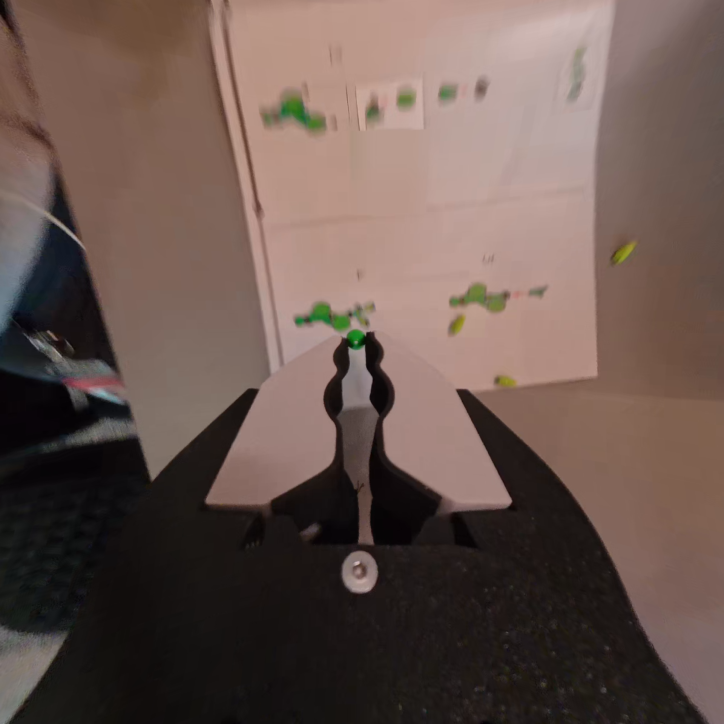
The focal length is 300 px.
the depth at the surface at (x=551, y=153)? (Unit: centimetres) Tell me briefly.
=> Seen from the camera, the surface at (x=551, y=153) lies at a depth of 14.9 centimeters.
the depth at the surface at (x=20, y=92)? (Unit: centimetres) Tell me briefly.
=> Seen from the camera, the surface at (x=20, y=92) lies at a depth of 20.9 centimeters.
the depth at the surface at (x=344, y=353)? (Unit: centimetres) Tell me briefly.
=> Seen from the camera, the surface at (x=344, y=353) lies at a depth of 12.2 centimeters.
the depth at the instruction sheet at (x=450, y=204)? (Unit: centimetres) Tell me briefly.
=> Seen from the camera, the instruction sheet at (x=450, y=204) lies at a depth of 15.3 centimeters.
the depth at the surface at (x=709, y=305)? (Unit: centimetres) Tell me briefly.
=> Seen from the camera, the surface at (x=709, y=305) lies at a depth of 16.2 centimeters.
